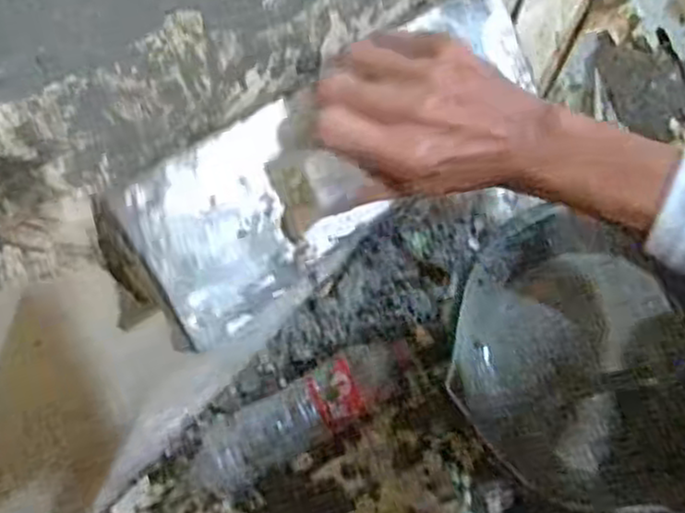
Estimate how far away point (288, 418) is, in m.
0.710
